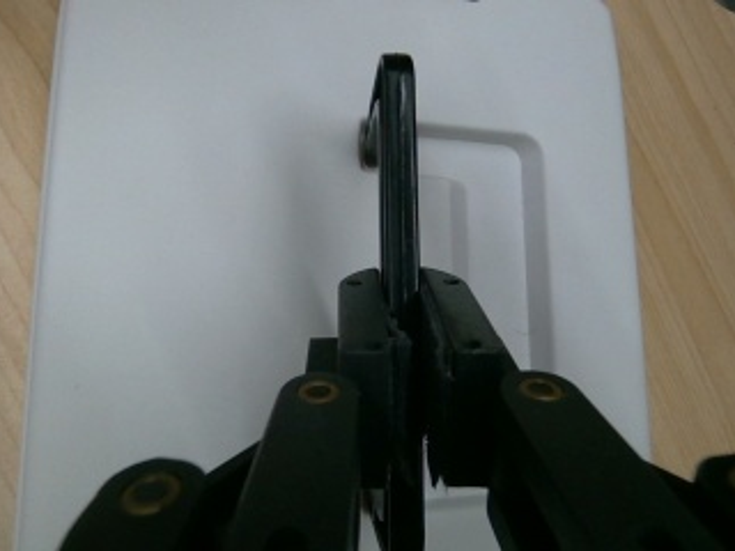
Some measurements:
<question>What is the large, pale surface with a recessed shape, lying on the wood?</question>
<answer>A white tray or panel</answer>
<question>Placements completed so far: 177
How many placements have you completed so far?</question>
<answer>I have completed 177 placements so far.</answer>
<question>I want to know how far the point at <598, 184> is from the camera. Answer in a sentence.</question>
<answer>In camera coordinates, the point at <598, 184> has a depth of 16.4 centimetres.</answer>
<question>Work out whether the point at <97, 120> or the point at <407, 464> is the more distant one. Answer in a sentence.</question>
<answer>Between the point at <97, 120> and the point at <407, 464>, the one lying at greater depth is the point at <97, 120>.</answer>
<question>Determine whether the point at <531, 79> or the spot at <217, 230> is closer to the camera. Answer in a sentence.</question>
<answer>When the point at <531, 79> and the spot at <217, 230> are compared by distance to the camera, the closer is the spot at <217, 230>.</answer>
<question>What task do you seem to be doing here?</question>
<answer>I seem to be picking up or placing a thin dark object over a white tray.</answer>
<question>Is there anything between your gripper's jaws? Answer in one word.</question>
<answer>Yes</answer>
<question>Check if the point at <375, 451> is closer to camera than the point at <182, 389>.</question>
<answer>yes</answer>
